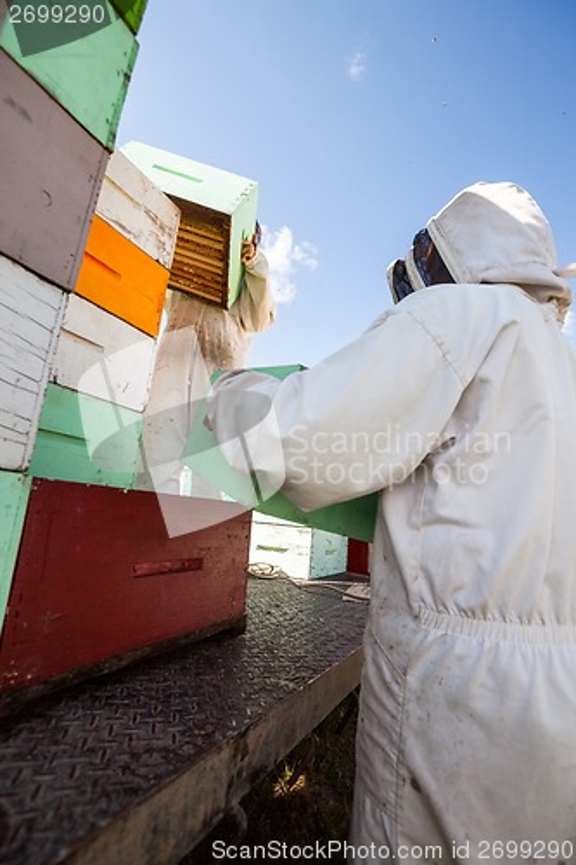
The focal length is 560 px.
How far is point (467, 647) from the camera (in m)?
0.910
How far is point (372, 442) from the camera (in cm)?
94.8
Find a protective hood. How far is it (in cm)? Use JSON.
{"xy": [497, 243], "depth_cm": 113.3}
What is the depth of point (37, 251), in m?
0.956
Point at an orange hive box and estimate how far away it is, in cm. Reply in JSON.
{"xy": [121, 279], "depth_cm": 164.3}
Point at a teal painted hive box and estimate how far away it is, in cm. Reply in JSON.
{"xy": [268, 497], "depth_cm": 107.2}
